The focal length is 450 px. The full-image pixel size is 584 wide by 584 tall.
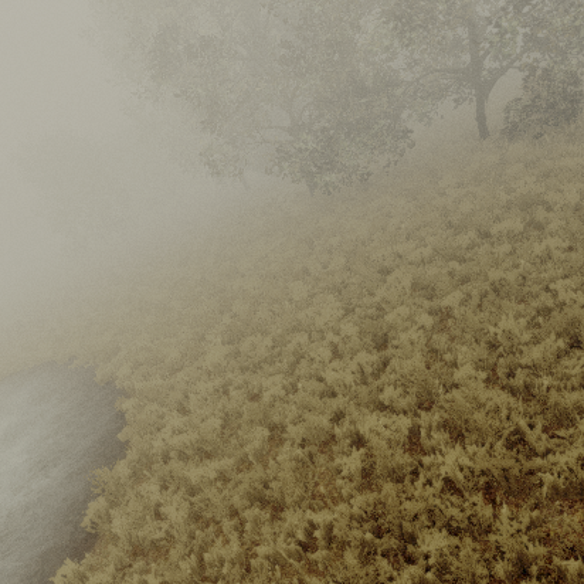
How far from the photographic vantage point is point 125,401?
1092cm

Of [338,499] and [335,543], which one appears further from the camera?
[338,499]

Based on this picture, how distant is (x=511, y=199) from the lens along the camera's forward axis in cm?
1447

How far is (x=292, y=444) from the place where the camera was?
742 centimetres

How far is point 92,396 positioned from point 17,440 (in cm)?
243

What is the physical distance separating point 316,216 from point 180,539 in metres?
17.9

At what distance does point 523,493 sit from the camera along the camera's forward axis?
5.48m

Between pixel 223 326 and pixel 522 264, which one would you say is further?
pixel 223 326

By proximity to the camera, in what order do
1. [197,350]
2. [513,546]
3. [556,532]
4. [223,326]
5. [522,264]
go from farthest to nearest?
[223,326], [197,350], [522,264], [556,532], [513,546]

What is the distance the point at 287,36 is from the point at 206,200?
25.6 metres

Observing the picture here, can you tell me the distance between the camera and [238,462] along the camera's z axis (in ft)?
24.8

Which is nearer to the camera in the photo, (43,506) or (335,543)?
(335,543)

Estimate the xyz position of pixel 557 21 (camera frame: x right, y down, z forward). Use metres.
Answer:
(7.78, -7.98, 15.75)

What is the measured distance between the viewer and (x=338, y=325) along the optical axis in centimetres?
1031

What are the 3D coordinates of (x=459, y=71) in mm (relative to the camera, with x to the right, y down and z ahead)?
(6858, -9159, 21352)

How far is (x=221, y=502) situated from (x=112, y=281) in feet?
74.1

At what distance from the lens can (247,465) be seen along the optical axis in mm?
7490

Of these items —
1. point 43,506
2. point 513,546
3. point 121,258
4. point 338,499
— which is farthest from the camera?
point 121,258

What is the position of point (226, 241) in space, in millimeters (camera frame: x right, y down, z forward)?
(-3731, -2668, 24893)

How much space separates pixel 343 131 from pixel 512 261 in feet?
54.3

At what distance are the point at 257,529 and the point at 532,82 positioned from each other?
1905cm

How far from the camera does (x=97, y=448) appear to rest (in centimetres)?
979
